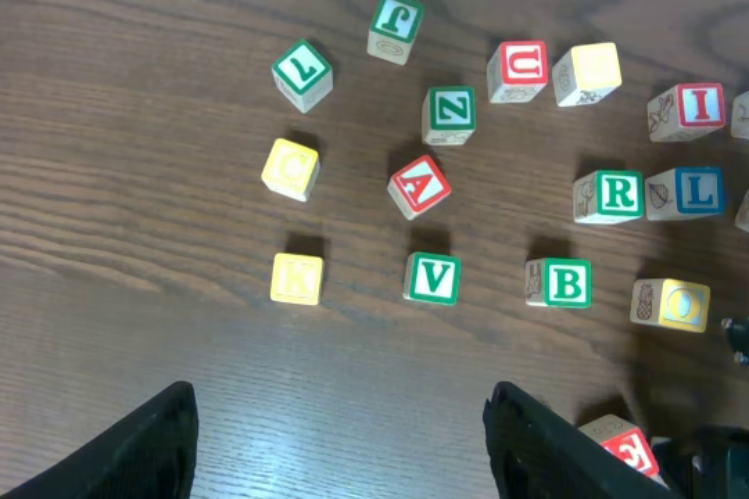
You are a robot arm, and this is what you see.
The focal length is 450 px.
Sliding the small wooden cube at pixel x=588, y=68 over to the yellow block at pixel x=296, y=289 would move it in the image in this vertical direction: down.
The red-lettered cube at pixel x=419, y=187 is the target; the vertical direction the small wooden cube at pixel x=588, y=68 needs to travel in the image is down.
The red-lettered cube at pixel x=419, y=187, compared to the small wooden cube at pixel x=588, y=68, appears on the left side in the image.
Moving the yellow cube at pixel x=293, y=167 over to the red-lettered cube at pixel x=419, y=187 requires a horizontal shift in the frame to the right.
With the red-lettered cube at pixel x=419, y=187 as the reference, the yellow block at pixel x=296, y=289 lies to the left in the picture.
